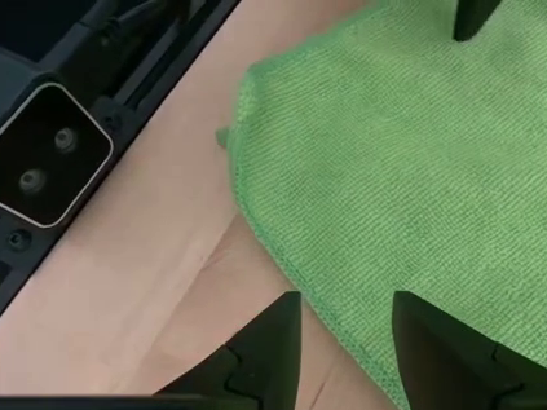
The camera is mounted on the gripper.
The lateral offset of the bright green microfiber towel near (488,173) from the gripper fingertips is 6.3 cm right.
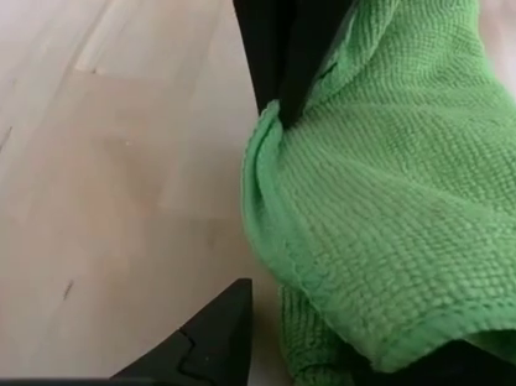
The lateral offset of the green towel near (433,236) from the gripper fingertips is 2.2 cm right.
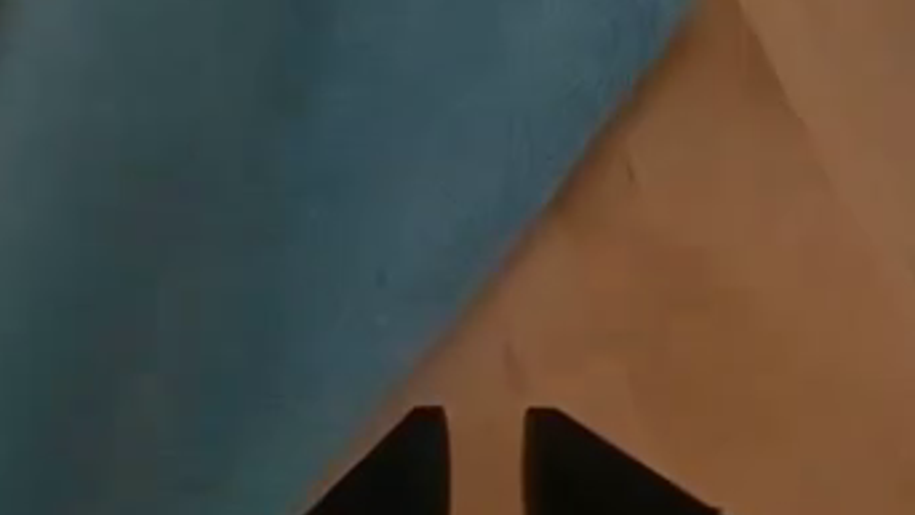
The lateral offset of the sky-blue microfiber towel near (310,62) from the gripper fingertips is 3.4 cm left.
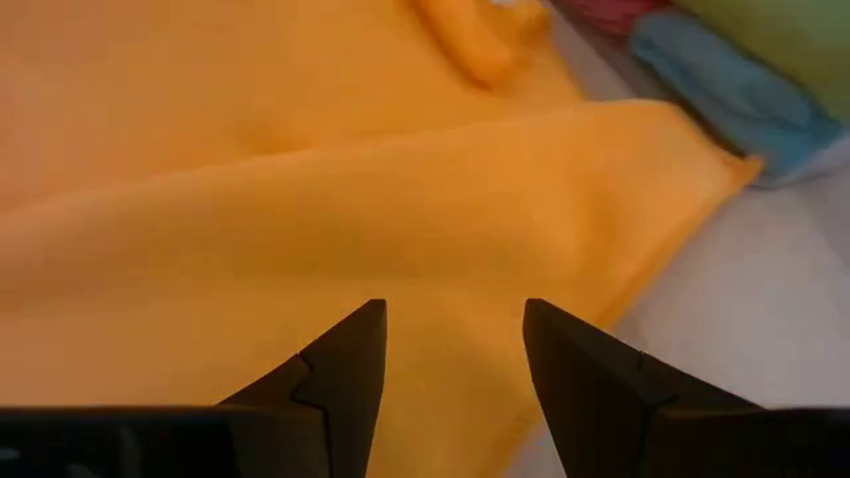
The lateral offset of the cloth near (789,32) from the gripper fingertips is 13.0 cm right.
